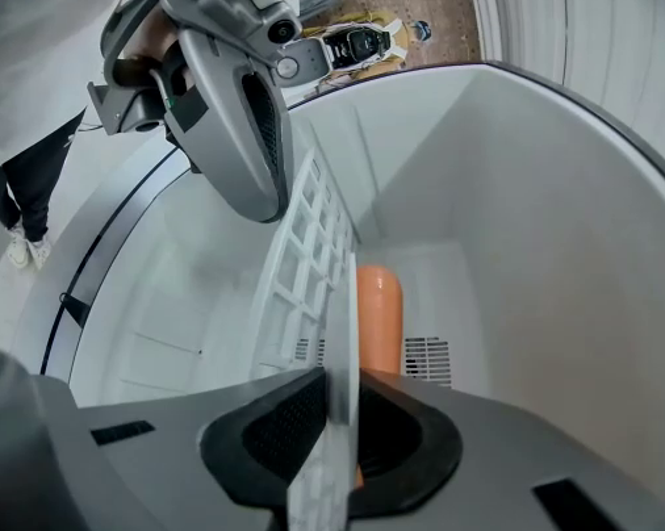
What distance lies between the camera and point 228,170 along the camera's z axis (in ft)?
0.284

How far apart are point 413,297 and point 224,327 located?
29.3 centimetres

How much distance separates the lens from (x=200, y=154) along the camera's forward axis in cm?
8.0

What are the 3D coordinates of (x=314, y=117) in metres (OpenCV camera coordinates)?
(-0.015, -0.125, 0.146)

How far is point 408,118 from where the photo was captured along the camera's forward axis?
136mm

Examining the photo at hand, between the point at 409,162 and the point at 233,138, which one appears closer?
the point at 233,138

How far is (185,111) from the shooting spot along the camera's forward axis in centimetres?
6.6

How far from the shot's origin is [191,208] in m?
0.237

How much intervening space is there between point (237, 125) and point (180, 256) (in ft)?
0.883

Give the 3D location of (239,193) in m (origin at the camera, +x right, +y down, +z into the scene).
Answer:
(-0.048, -0.037, 0.094)

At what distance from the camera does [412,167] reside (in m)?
0.172

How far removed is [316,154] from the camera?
0.167m

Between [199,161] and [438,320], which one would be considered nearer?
[199,161]

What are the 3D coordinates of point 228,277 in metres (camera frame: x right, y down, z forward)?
(-0.188, 0.022, 0.333)

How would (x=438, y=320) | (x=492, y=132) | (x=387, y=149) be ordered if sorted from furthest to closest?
(x=438, y=320) > (x=387, y=149) > (x=492, y=132)

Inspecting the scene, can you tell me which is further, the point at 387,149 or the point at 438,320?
the point at 438,320

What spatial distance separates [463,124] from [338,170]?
12.0 centimetres

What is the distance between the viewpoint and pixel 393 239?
258 mm

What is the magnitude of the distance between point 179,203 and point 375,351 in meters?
0.300

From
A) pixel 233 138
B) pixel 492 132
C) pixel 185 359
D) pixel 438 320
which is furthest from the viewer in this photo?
pixel 185 359

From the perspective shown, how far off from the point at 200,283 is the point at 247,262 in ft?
0.284

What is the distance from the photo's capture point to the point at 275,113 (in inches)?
4.58

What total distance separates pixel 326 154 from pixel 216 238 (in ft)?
0.705
